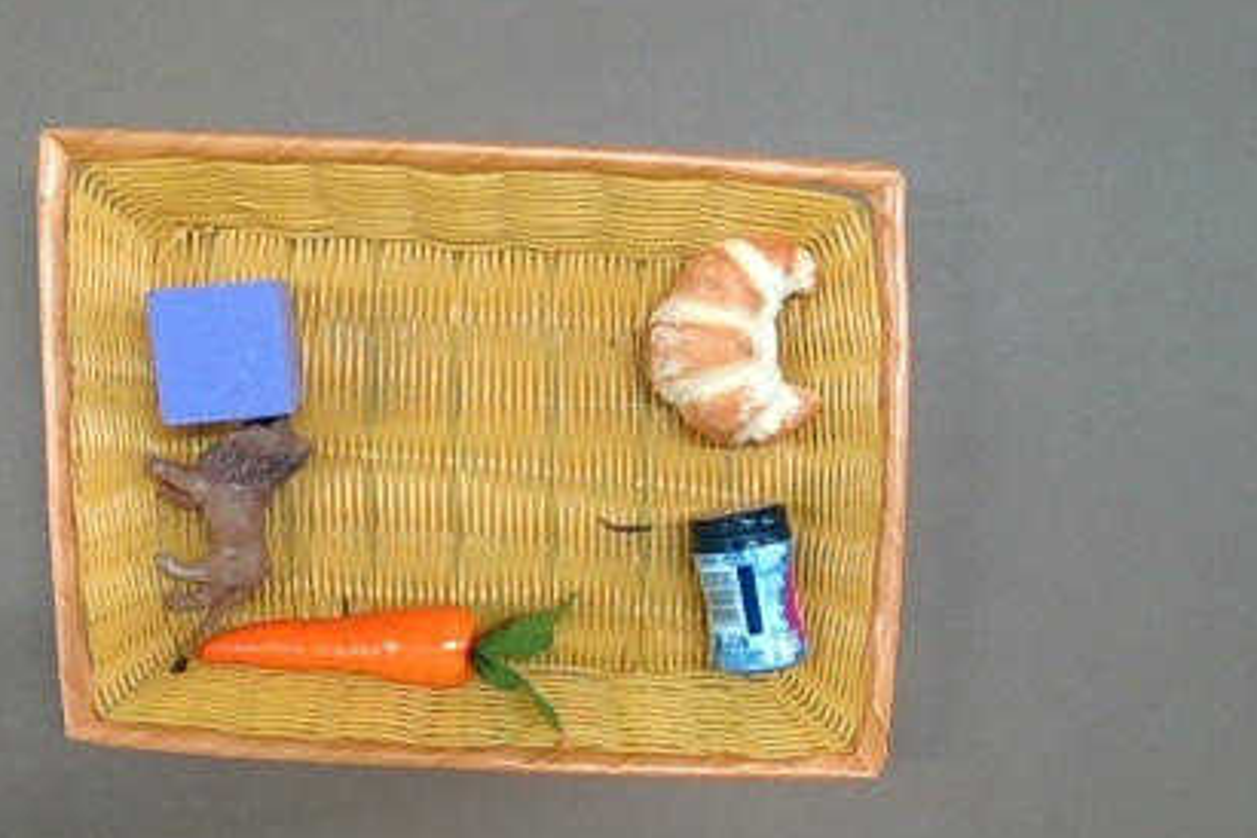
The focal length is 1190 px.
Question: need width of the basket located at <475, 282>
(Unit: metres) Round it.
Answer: around 0.39m

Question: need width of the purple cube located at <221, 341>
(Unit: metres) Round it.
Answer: around 0.06m

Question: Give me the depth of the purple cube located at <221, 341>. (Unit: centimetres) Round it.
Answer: around 53cm

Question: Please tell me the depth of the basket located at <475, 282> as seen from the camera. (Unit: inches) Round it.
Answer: around 23in

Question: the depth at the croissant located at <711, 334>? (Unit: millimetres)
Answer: around 552mm

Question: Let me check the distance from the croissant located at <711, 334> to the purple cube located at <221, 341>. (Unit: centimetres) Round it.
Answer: around 22cm

